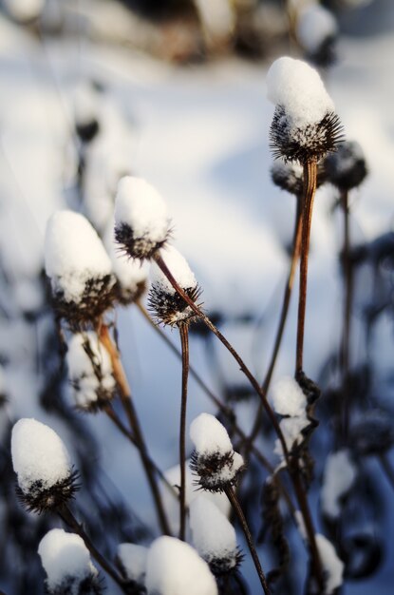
The actual length of the snow cap on flower head at (x=78, y=269) is close to 5.5 centimetres.
The width of the snow cap on flower head at (x=78, y=269) is 3.1 centimetres.
In the real world, the longest dimension of the seed pod at (x=41, y=467) is about 4.2 centimetres.
The vector from the snow cap on flower head at (x=78, y=269) to the seed pod at (x=41, y=467) has a length of 9.5 centimetres.
Looking through the camera, the dry plant stem at (x=271, y=414) is about 38.7 centimetres away.
